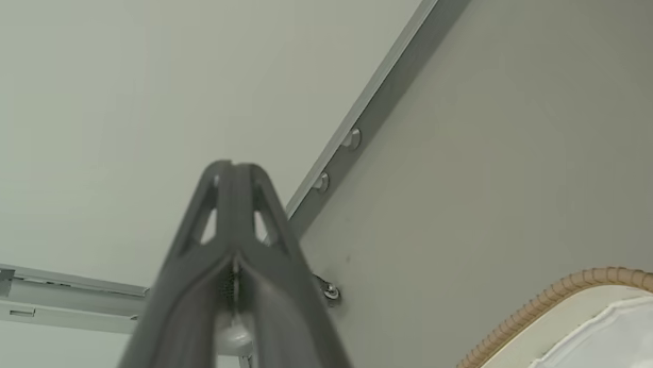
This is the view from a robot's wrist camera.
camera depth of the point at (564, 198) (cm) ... 55.4
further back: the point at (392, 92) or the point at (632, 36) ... point at (392, 92)
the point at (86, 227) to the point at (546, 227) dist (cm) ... 61.0
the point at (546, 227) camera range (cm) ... 56.4
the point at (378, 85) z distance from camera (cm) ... 74.4
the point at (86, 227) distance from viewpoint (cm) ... 76.5
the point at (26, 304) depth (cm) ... 76.3
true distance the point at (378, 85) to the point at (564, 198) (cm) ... 28.4
